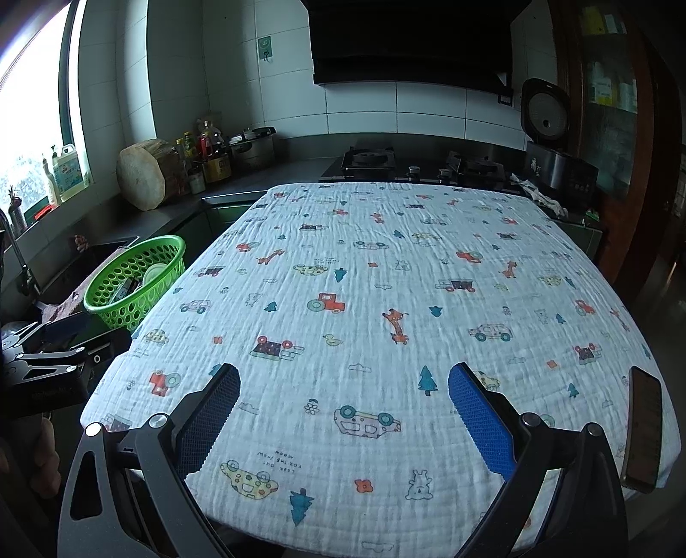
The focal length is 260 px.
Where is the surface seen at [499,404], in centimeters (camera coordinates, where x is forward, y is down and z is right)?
(7.5, 4.0, 5.6)

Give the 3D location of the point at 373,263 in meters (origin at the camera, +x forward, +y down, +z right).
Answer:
(0.381, -0.042, 0.046)

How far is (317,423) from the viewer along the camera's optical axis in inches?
7.96

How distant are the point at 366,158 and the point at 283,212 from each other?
503 millimetres

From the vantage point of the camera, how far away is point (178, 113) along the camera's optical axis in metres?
0.84

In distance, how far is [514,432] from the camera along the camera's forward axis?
61 millimetres

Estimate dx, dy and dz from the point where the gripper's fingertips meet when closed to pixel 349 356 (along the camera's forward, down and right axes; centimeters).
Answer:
(12.7, 2.8, 0.6)

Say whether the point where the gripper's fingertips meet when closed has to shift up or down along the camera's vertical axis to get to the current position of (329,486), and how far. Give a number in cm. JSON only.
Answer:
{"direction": "down", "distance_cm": 10.8}

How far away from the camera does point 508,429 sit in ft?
0.20

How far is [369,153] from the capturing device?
918 millimetres

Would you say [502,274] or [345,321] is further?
[502,274]

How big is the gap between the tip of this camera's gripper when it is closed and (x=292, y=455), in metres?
0.11

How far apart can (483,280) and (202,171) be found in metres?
1.07

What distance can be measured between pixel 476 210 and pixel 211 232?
0.91 m

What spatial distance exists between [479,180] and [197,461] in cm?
104.7

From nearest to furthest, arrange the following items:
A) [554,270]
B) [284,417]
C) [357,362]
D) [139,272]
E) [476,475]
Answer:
[476,475], [284,417], [357,362], [554,270], [139,272]

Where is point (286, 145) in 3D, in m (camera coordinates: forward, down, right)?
(1.156, -0.734, -0.278)

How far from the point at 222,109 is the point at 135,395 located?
4.692 feet

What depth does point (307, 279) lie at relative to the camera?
36.2cm

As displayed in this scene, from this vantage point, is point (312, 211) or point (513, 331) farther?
point (312, 211)

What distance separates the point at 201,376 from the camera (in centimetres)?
24.2

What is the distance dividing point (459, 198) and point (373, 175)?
37.3 cm

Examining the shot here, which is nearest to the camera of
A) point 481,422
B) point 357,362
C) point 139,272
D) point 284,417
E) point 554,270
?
point 481,422

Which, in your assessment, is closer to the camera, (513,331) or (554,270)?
(513,331)

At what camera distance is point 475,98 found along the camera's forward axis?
2.799 feet

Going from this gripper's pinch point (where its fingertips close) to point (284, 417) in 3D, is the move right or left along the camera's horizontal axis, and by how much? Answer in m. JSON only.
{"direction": "left", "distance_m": 0.051}

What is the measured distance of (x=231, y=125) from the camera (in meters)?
1.11
